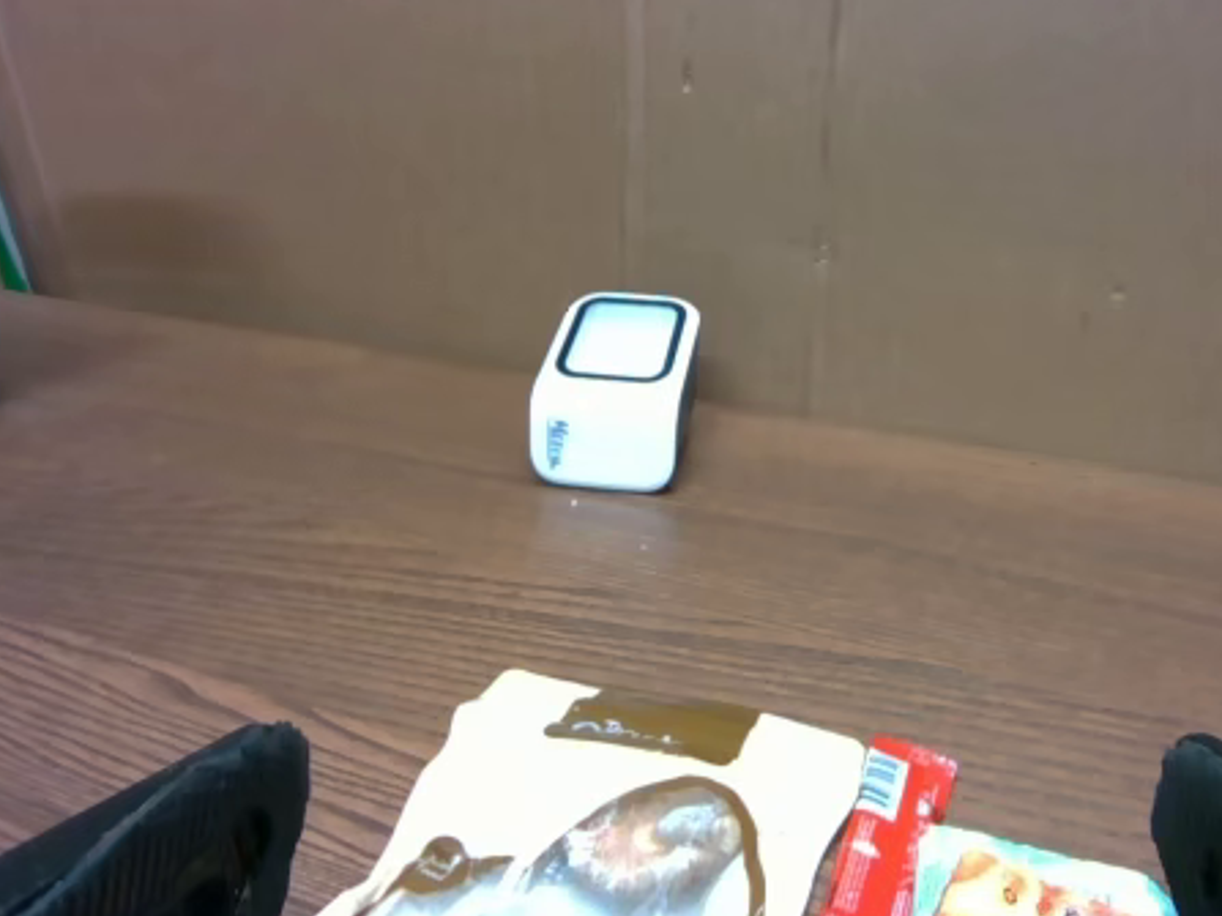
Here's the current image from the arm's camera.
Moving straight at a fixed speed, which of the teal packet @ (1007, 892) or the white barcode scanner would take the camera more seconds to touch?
the white barcode scanner

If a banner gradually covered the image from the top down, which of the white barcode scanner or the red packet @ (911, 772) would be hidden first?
the white barcode scanner

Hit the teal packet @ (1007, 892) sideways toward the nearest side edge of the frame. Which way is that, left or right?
right

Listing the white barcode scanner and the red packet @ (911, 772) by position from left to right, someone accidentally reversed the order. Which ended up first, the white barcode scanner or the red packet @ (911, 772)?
the red packet

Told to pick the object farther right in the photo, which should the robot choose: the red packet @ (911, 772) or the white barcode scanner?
the red packet

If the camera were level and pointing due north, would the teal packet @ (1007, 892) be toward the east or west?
east

